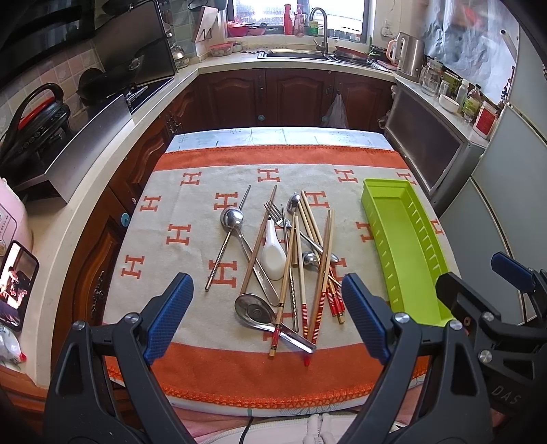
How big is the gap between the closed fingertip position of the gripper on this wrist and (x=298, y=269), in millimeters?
199

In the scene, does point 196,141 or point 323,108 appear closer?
point 196,141

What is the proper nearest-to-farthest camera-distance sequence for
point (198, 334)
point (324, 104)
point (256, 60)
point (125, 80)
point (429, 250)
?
point (198, 334) → point (429, 250) → point (125, 80) → point (256, 60) → point (324, 104)

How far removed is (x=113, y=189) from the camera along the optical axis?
41.8 centimetres

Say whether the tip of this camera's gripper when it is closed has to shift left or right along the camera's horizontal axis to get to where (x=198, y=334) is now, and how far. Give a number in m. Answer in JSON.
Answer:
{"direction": "left", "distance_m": 0.099}

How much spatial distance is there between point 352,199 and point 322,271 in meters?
0.178

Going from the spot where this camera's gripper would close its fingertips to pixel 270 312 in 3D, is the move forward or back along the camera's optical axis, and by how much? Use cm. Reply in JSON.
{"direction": "forward", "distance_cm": 14.0}

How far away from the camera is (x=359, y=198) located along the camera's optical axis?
0.405m

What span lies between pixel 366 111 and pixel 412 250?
103.2cm

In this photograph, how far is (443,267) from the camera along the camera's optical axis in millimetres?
257

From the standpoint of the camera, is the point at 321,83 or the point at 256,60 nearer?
the point at 256,60

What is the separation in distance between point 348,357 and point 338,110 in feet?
3.745

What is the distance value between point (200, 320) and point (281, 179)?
1.026 feet

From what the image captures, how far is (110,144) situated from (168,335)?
54.9 cm

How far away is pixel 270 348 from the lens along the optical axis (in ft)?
0.782

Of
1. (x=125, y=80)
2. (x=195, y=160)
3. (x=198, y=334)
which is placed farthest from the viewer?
(x=125, y=80)

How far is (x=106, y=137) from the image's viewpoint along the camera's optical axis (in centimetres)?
40.6

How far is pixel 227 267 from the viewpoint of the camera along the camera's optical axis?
32.3cm

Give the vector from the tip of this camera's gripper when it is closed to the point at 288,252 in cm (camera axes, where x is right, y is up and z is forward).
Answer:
(3.2, -2.5, 19.5)

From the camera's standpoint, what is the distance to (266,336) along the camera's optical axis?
0.256 meters

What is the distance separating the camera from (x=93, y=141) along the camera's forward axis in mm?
357

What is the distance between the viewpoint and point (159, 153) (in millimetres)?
641

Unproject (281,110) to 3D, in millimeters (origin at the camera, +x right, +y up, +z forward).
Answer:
(75, 578, 1072)

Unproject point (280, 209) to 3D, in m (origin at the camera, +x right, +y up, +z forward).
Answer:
(0.024, 0.009, 0.393)

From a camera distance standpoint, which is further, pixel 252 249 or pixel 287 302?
pixel 252 249

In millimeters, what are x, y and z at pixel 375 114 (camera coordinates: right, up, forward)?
(649, 605, 1044)

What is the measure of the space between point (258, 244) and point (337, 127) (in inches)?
39.47
